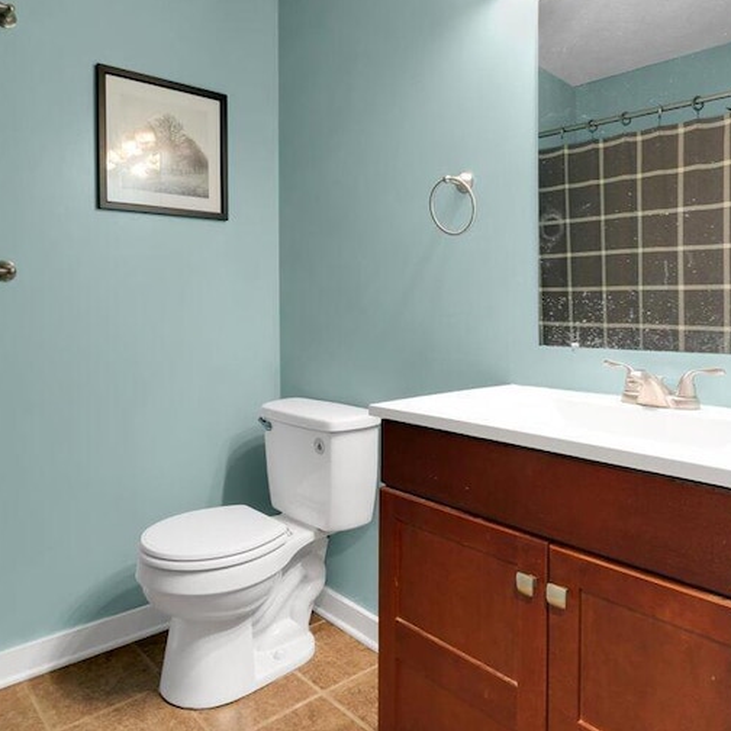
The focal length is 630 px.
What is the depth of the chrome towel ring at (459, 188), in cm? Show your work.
Opposite edges: (452, 174), (452, 237)
Physical span ≈ 17.1 cm
Span in pixels = 237 − 174 = 63 px
Distance from the camera = focal length × physical span ÷ span in pixels = 630 × 17.1 ÷ 63 = 171.0 cm
